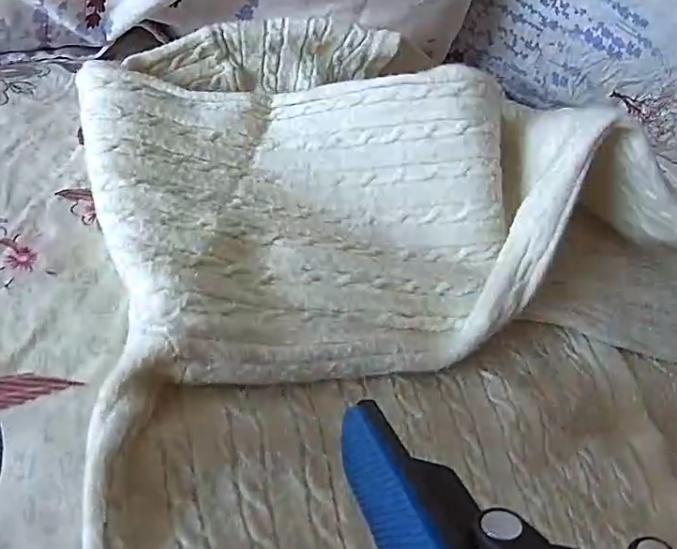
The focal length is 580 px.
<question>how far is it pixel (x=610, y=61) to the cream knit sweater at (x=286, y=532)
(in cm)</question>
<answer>about 40.8 cm</answer>
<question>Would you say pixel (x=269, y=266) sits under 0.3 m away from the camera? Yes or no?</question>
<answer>yes</answer>
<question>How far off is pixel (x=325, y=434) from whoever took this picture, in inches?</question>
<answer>about 6.6 in</answer>
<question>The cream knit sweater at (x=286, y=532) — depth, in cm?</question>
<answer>about 14.0 cm</answer>
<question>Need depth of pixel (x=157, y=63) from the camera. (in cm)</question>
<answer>about 26.3 cm</answer>
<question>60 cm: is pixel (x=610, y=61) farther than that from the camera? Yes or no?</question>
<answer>no</answer>
